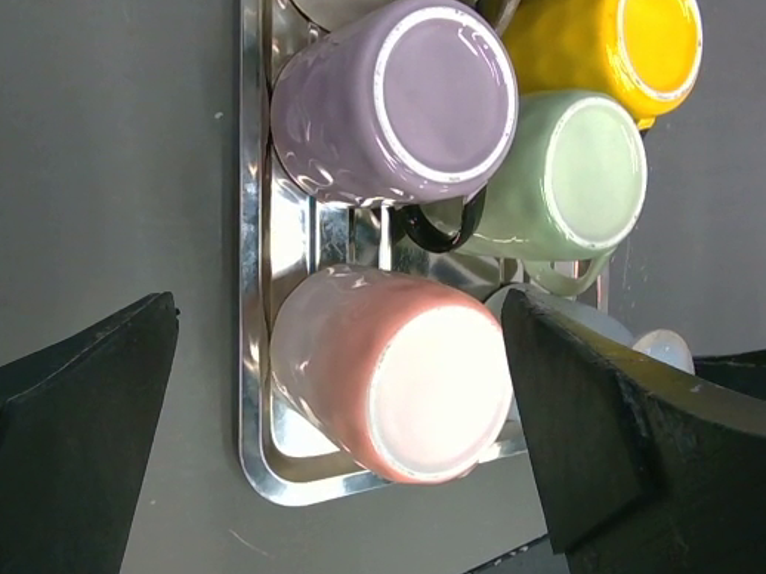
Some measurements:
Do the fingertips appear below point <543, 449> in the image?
no
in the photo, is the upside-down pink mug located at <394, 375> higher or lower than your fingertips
lower
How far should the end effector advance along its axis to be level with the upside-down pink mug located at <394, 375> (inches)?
about 0.8 inches
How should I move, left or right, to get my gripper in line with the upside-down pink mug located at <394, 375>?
right
